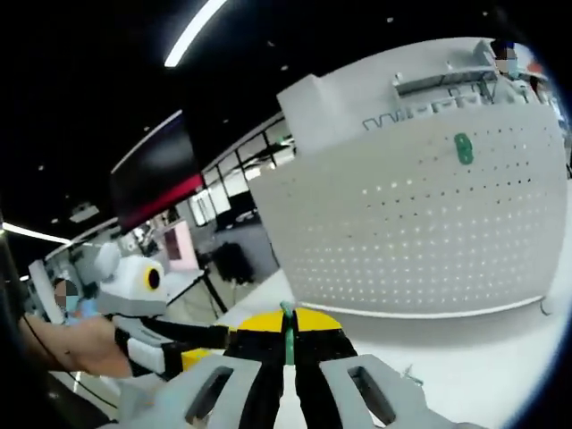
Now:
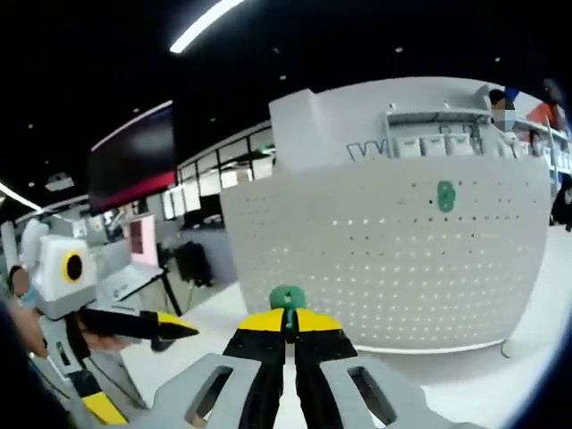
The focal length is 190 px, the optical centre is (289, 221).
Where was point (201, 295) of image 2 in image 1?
[244, 291]
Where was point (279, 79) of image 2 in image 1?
[281, 70]
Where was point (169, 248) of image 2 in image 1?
[206, 253]
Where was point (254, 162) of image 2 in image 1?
[275, 155]
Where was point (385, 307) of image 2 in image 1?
[426, 268]
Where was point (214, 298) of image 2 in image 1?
[257, 290]
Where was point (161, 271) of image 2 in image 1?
[202, 272]
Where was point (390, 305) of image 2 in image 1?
[429, 265]
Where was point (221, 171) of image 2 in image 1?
[244, 169]
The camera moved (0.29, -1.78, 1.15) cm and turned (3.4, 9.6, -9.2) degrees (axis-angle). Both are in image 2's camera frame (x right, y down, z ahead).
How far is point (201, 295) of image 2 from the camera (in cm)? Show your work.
Match in image 1: (244, 291)
Lens distortion: too large to triangulate
Estimated depth ≈ 219.8 cm
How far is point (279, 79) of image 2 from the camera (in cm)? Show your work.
Match in image 1: (281, 70)
Lens distortion: too large to triangulate
Estimated depth ≈ 220.0 cm
